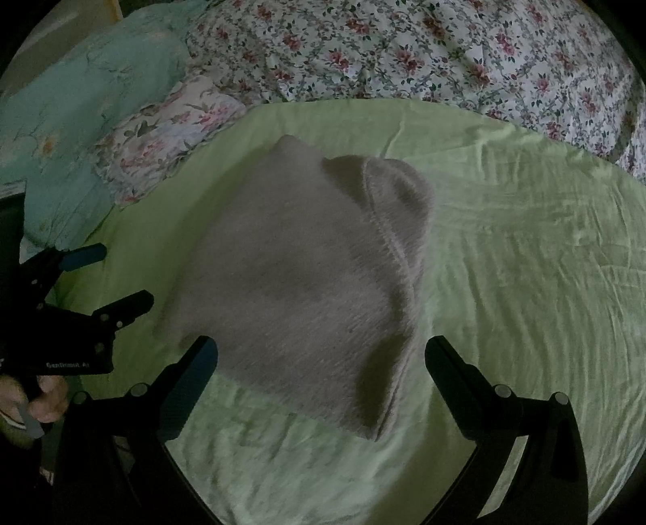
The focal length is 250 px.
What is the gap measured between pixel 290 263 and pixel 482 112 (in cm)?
48.5

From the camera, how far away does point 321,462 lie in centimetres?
14.6

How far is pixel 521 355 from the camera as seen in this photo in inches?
5.81

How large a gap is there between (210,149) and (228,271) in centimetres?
42.5

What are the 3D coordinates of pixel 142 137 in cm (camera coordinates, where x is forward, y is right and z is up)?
(41.6, -42.7, 30.3)

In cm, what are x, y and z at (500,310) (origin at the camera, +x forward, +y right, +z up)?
(18.4, 17.0, -4.4)

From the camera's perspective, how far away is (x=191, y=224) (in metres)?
0.349

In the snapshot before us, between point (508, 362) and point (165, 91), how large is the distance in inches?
33.43

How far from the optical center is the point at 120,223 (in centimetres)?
41.3

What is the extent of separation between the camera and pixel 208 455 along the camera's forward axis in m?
0.154

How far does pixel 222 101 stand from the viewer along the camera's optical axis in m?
0.495

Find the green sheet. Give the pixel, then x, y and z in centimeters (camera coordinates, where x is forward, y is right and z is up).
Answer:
[525,263], at (20.0, 22.5, 0.1)

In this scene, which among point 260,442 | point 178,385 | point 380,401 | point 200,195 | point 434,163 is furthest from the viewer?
point 200,195

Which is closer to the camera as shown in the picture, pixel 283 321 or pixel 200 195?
pixel 283 321

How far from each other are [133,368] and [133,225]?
32.2 centimetres

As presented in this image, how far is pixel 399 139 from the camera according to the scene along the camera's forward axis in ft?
1.119

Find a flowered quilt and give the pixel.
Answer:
(404, 53)

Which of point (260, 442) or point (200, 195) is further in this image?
point (200, 195)

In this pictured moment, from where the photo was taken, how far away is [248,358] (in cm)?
17.4
